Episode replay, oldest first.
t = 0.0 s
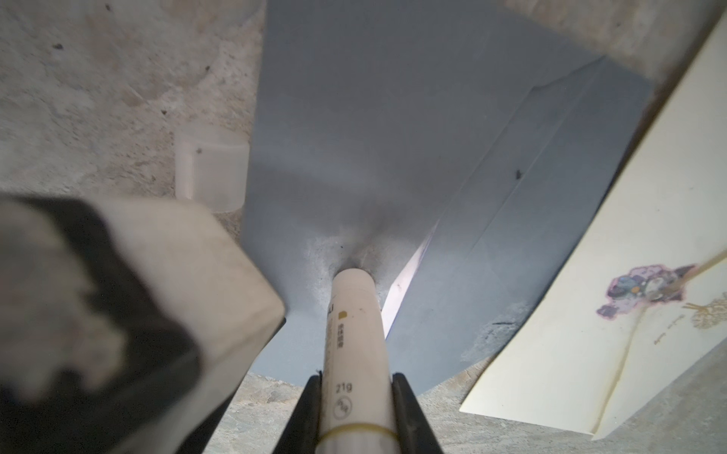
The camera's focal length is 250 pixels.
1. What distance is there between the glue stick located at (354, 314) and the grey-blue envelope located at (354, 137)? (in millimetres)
67 millimetres
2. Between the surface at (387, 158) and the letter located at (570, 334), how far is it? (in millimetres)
142 millimetres
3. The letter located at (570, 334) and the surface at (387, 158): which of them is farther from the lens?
The letter located at (570, 334)
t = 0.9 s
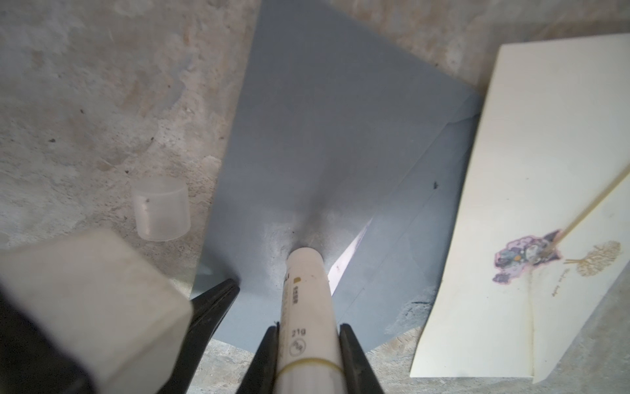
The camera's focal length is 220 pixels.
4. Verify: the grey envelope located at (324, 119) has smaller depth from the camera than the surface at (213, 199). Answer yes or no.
Yes
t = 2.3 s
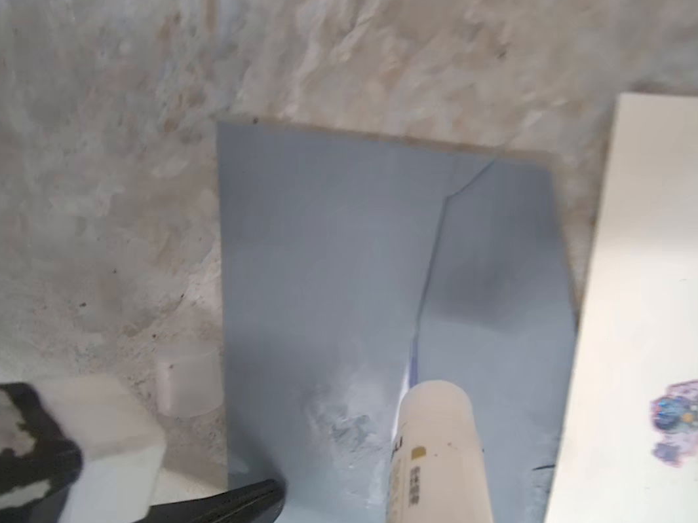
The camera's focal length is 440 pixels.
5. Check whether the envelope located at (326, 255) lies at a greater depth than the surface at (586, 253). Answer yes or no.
Yes
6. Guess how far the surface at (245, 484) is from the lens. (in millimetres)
223 millimetres
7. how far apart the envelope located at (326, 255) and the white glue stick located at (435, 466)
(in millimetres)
111 millimetres
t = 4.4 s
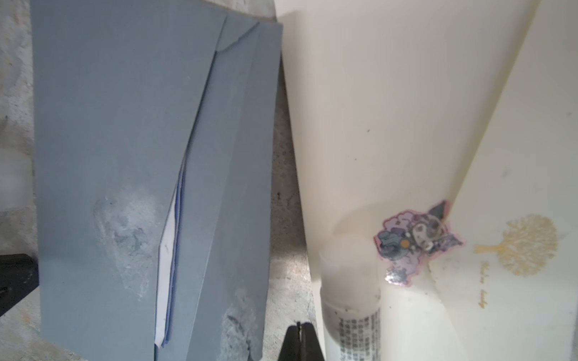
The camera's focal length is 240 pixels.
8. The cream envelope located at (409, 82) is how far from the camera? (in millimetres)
93 millimetres
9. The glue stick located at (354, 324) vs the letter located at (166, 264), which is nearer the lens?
The glue stick
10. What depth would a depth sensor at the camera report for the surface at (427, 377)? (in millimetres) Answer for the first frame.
174 millimetres
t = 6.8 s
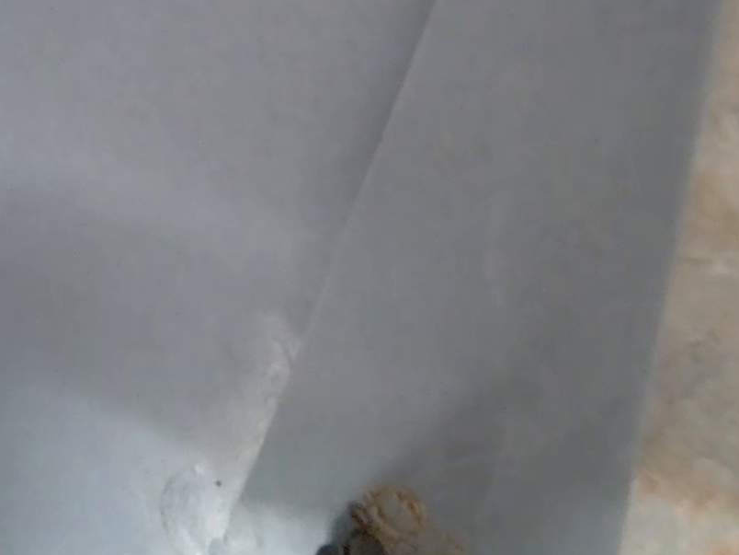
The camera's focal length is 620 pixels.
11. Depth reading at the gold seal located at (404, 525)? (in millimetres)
99 millimetres
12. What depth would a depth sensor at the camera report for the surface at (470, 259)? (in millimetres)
81 millimetres
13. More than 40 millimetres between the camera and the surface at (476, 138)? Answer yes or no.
Yes
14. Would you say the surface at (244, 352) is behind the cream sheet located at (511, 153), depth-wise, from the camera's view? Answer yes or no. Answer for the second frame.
Yes
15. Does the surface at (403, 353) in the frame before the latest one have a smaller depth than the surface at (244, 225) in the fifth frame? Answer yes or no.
No
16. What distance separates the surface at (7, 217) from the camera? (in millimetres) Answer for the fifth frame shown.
94 millimetres
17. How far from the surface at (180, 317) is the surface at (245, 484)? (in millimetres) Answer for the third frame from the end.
83 millimetres
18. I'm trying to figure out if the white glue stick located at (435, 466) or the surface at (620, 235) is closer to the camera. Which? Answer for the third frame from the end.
The white glue stick located at (435, 466)
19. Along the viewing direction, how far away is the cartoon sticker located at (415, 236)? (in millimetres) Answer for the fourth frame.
102 millimetres
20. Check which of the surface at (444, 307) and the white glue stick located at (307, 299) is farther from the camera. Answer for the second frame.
The surface at (444, 307)
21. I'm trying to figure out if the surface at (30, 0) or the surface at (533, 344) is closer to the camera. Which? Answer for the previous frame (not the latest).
The surface at (533, 344)
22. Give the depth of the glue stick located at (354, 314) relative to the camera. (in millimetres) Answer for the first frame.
99 millimetres
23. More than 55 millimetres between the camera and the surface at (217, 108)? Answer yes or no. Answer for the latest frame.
Yes
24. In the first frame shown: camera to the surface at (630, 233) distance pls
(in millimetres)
113 millimetres
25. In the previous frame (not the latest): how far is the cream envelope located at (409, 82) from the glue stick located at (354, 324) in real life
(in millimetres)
86 millimetres
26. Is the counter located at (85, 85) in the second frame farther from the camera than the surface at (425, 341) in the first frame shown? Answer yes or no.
No
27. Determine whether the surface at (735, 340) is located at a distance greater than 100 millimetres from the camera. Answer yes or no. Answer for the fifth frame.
No
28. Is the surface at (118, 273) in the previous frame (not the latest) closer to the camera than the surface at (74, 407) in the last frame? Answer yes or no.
No
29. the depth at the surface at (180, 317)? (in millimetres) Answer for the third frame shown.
221 millimetres
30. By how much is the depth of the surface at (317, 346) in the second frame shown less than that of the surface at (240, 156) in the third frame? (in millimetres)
125 millimetres
